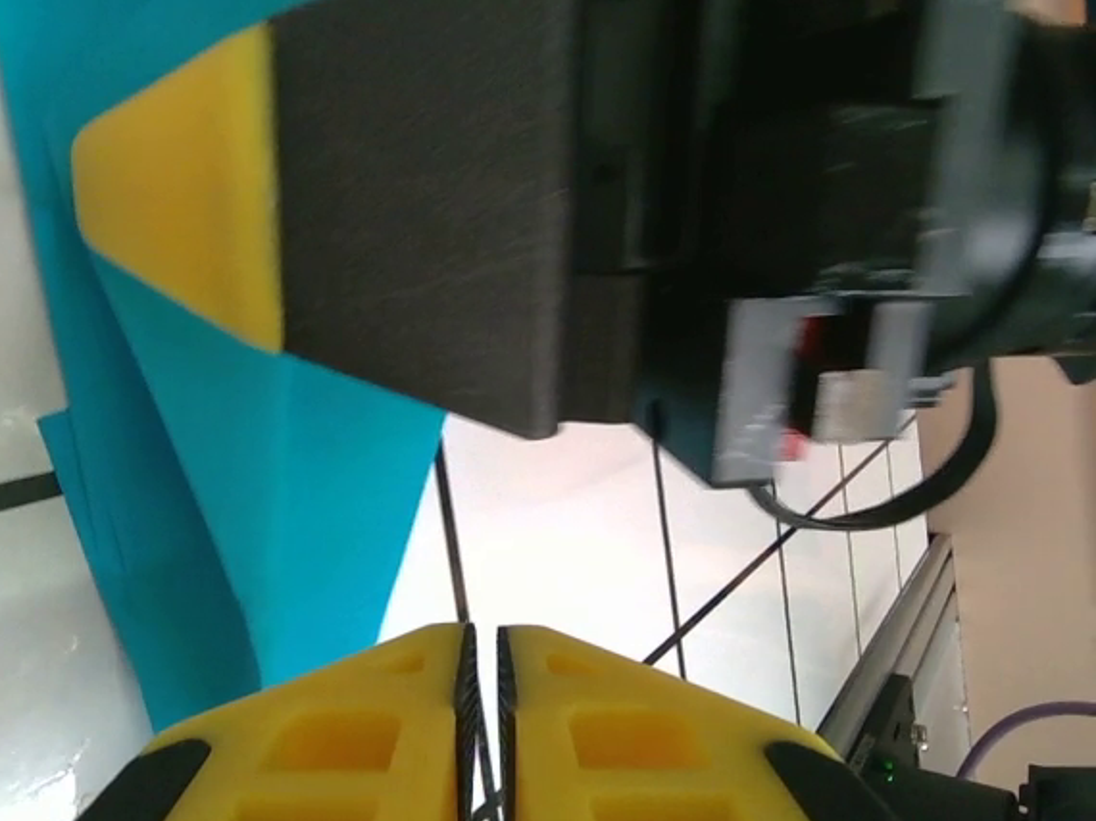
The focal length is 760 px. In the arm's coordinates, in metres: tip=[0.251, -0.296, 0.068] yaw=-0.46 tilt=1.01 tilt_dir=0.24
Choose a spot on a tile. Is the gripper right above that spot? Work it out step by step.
Tile: at (50, 708)
Spot straight below the gripper: (222, 604)
Error right in the image ≈ -0.028 m
Error up in the image ≈ -0.012 m
Image right, in the arm's axes = (cos(yaw), sin(yaw)) = (cos(-0.46), sin(-0.46)) = (0.896, -0.444)
Image up, in the arm's axes = (-sin(yaw), cos(yaw)) = (0.444, 0.896)
Move = error right × image right + error up × image up = -0.028 × (0.896, -0.444) + (-0.012) × (0.444, 0.896) = (-0.030, 0.002) m
New position = tip + move = (0.251, -0.296) + (-0.030, 0.002) = (0.221, -0.294) m
Length of the move = √((-0.030)² + 0.002²) = 0.030 m
Lined up (within 0.02 m)? 0.030 ≥ 0.02, so no
